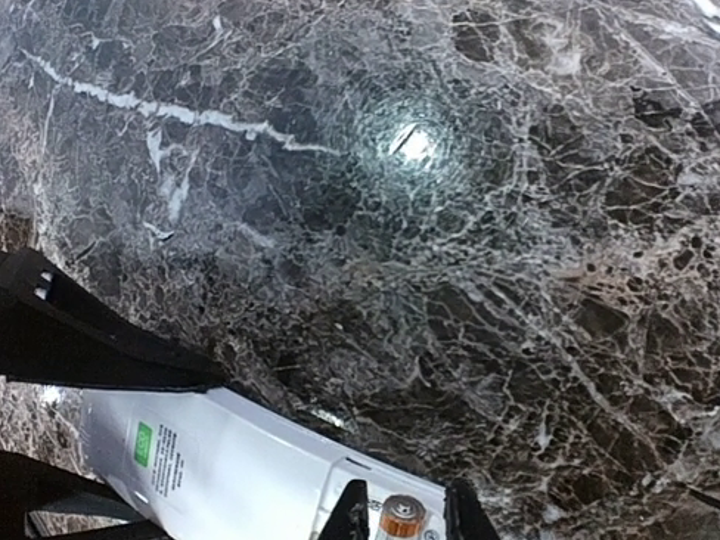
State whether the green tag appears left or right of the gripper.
Left.
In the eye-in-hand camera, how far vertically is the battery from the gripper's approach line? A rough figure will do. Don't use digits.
Fourteen millimetres down.
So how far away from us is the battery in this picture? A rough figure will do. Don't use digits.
One hundred six millimetres.
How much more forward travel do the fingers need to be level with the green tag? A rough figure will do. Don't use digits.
Thirty-eight millimetres.
